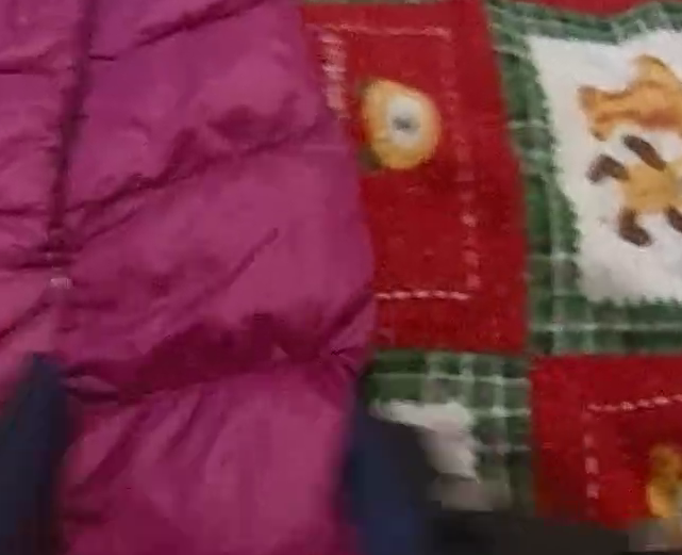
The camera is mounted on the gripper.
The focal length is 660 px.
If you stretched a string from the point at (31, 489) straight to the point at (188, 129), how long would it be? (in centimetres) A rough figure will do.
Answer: Around 9 centimetres
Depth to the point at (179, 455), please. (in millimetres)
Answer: Around 103 millimetres
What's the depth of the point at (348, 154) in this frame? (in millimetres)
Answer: Around 135 millimetres
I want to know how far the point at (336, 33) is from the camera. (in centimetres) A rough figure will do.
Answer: Around 17 centimetres
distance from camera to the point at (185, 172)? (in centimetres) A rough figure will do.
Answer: Around 14 centimetres
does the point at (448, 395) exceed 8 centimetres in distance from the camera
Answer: Yes
